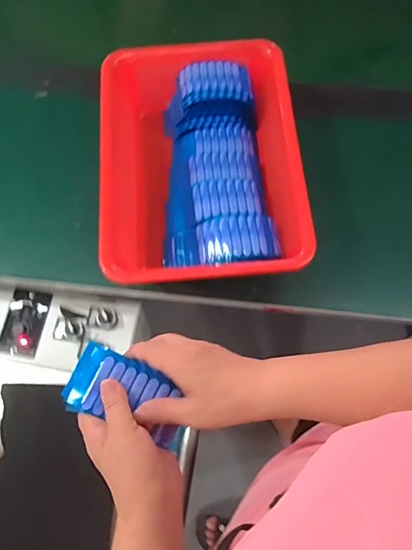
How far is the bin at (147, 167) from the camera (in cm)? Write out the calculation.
Edge pixels: (202, 42), (202, 280)
True span: about 33.5 cm
Apparent span = 280 - 42 = 238 px
Focal length: about 430 px
Distance from the camera = focal length * true span / apparent span = 430 * 33.5 / 238 = 60.5 cm
